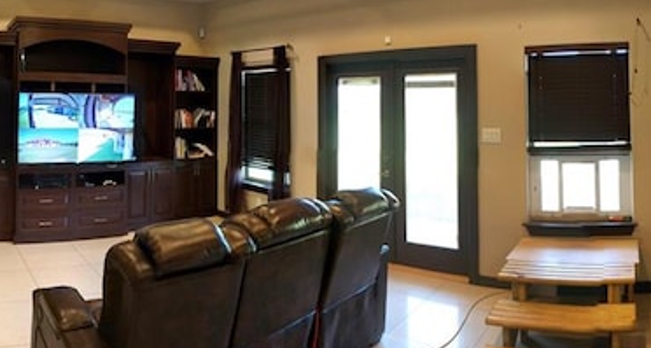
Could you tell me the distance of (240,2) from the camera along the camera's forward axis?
654 cm

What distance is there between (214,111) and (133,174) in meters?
1.36

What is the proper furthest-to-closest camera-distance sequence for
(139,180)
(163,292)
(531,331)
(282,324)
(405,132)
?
(139,180) → (405,132) → (531,331) → (282,324) → (163,292)

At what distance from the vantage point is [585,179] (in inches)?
176

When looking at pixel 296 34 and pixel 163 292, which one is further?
pixel 296 34

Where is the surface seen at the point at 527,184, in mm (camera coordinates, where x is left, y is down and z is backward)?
(-1666, 78, -4516)

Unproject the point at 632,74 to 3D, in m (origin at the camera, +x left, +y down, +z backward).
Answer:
(-2.39, -0.78, -4.20)

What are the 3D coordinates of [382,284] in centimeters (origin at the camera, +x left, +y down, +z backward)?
(-36, 69, -355)

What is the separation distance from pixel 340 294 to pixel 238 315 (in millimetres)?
812

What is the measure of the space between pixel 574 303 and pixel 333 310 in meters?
1.90

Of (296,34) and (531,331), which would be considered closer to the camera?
(531,331)

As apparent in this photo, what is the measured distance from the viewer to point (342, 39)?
541cm

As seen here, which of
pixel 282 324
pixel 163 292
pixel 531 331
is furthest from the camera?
pixel 531 331

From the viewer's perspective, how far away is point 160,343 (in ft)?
6.98

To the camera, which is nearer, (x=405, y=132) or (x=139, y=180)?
(x=405, y=132)

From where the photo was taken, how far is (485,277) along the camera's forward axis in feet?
15.3

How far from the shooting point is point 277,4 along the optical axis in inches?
236

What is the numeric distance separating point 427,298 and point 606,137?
1.91m

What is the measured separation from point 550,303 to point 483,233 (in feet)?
4.03

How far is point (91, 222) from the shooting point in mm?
6127

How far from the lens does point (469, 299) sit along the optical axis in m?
4.36

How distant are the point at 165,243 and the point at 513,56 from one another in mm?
3443

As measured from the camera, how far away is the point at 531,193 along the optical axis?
4535 millimetres
